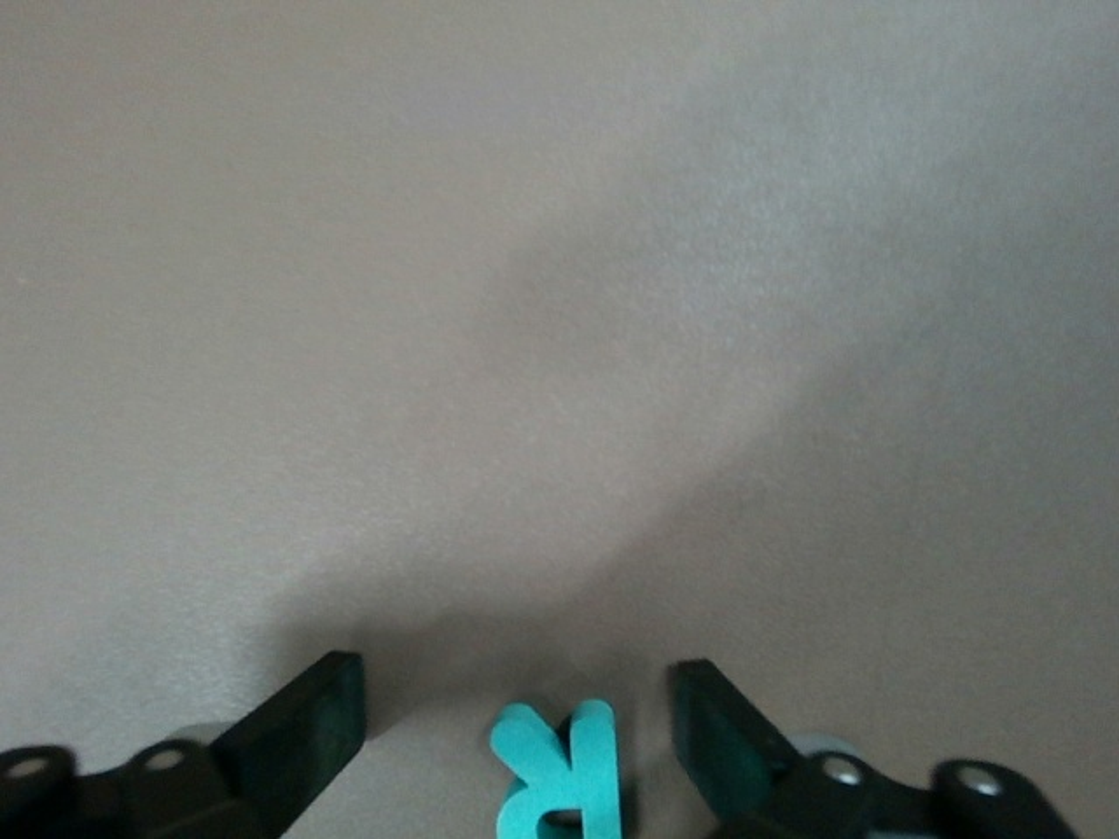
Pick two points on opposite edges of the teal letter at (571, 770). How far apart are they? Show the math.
Physical size ~ 2.1 cm
Opposite edges: (514, 773), (617, 768)
Size in pixels = sqrt((617 - 514)**2 + (773 - 768)**2) = 103 px
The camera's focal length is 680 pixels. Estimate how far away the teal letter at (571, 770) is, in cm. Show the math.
Depth = focal length * physical size / size in pixels = 680 * 2.1 / 103 = 13.9 cm
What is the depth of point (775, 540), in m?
0.144
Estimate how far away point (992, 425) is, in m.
0.144
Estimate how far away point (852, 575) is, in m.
0.143
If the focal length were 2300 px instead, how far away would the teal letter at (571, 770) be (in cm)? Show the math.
Depth = focal length * physical size / size in pixels = 2300 * 2.1 / 103 = 46.9 cm
